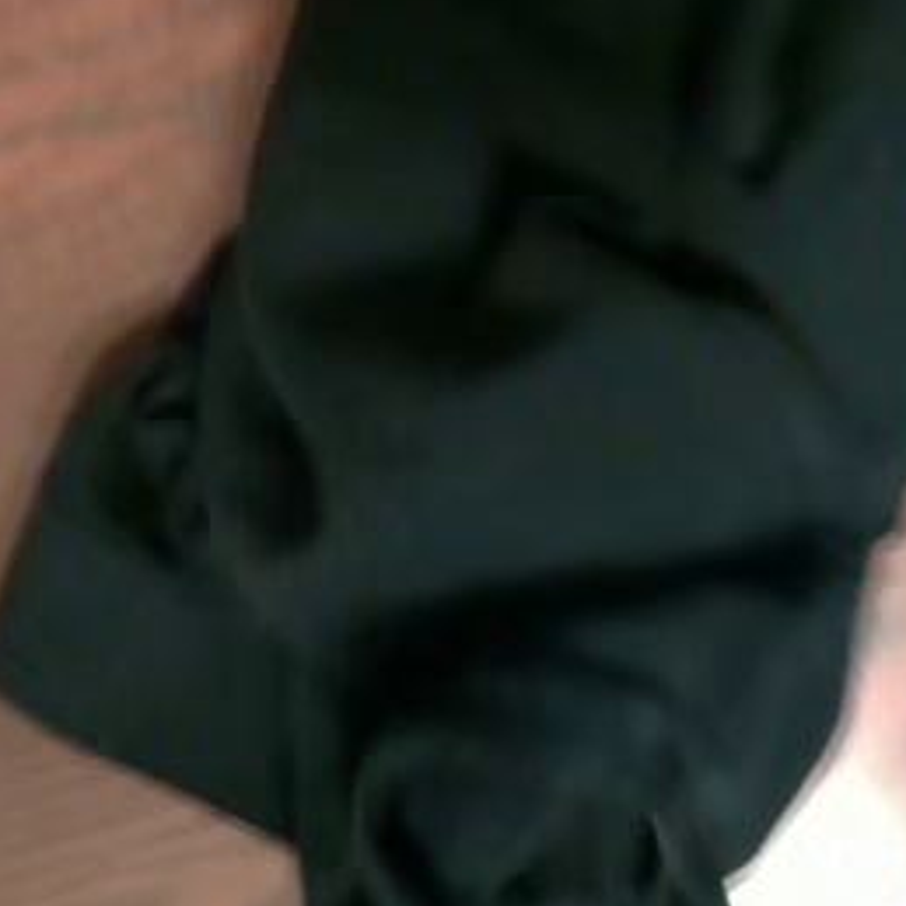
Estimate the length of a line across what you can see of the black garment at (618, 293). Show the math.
Physical size ≈ 17.8 cm
Opposite edges: (288, 61), (904, 494)
Size in the image = √((904 - 288)² + (494 - 61)²) = 753 px
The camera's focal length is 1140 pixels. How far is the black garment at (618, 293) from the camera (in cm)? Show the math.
Distance from the camera = focal length · physical size / size in the image = 1140 · 17.8 / 753 = 26.9 cm
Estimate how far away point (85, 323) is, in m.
0.287
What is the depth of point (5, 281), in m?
0.286
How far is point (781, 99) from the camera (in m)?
0.255
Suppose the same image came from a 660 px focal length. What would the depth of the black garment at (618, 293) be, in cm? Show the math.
Distance from the camera = focal length · physical size / size in the image = 660 · 17.8 / 753 = 15.6 cm
